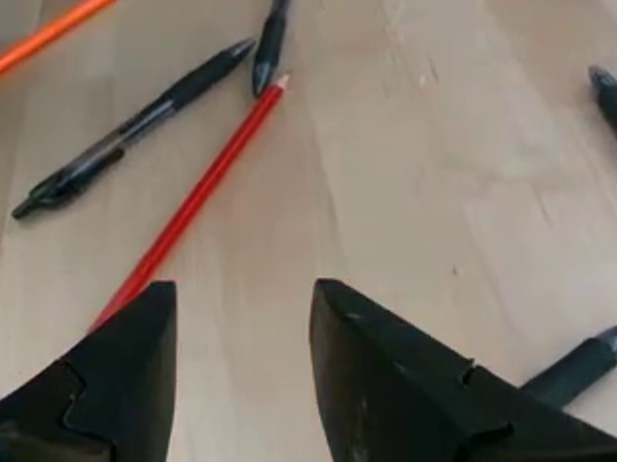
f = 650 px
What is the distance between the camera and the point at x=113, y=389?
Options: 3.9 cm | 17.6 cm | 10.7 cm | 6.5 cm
6.5 cm
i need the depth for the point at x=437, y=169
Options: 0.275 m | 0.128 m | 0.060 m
0.275 m
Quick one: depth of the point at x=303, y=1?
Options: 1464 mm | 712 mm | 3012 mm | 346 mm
346 mm
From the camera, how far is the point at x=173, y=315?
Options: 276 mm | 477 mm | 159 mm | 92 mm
92 mm
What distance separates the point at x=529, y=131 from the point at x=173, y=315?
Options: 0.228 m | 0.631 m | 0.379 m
0.228 m
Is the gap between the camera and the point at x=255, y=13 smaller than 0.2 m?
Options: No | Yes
No
